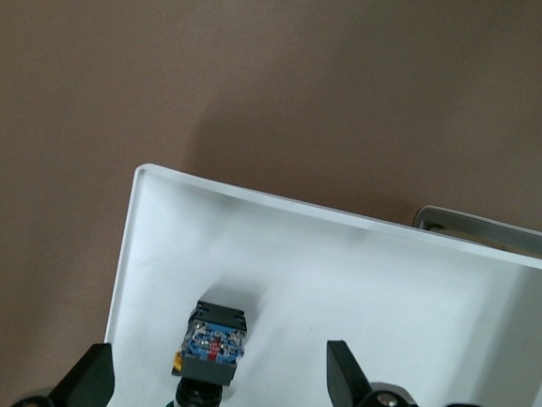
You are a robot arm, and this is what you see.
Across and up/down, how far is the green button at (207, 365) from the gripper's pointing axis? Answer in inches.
left by 0.4 in; down by 1.5 in

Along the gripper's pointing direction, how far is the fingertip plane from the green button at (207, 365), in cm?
5.3 cm

